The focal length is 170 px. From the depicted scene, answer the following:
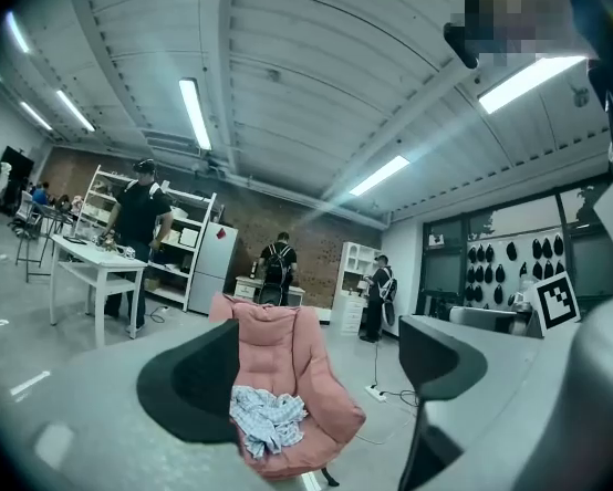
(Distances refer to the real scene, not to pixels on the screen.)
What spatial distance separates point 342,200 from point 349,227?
67.2cm

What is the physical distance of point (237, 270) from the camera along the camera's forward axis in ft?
10.404

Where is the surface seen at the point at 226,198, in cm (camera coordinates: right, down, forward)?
(-165.5, -95.1, 321.0)

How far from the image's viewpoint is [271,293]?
93.83 inches

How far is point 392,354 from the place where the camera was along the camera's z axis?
221.8 centimetres

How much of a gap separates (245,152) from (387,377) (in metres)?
4.026

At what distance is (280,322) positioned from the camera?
938mm

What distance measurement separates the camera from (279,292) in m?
2.425

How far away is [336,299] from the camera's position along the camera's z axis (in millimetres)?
3463

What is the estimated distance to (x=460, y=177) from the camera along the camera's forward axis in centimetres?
185.5

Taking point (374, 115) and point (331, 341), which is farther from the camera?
point (331, 341)

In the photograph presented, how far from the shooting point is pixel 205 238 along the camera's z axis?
8.285ft

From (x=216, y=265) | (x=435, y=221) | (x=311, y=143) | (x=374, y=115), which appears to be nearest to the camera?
(x=374, y=115)

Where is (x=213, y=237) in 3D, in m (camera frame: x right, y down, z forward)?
(-1.526, -0.126, 2.561)

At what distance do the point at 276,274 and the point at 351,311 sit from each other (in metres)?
1.648

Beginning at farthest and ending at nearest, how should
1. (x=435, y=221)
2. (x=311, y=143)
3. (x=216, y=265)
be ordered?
(x=435, y=221) > (x=216, y=265) > (x=311, y=143)

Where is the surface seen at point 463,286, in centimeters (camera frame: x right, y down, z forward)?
(262.0, 73.9, 212.5)

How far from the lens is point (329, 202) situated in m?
3.653

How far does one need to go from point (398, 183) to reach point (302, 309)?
2677mm

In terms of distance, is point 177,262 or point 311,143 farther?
point 177,262

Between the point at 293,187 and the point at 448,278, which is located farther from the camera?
the point at 293,187

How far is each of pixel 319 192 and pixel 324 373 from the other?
3487 mm

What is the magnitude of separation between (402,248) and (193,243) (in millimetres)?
4053
